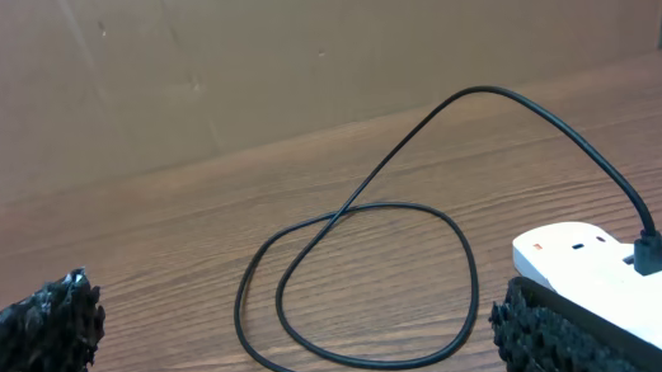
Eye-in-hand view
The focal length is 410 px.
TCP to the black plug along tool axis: 10.0 cm.
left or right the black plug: Right.
